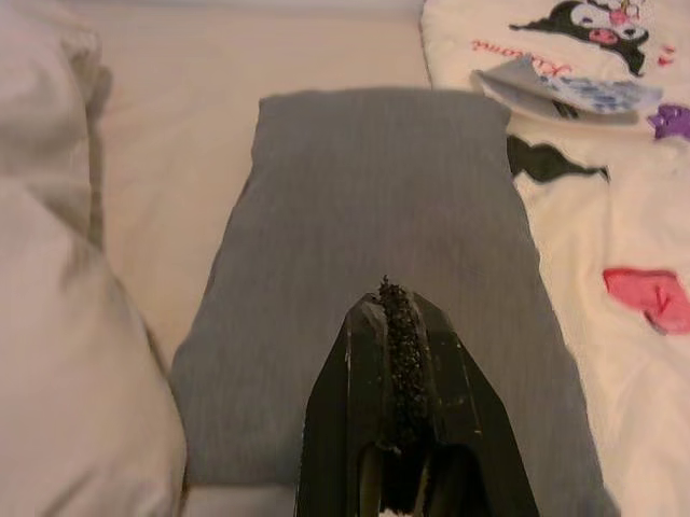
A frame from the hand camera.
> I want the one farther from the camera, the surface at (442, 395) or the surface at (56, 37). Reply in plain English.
The surface at (56, 37) lies farther out.
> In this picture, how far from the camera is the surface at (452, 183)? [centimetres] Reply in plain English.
The camera is 32.9 cm from the surface at (452, 183).
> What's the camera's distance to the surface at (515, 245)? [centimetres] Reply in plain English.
Estimated at 29.6 cm.
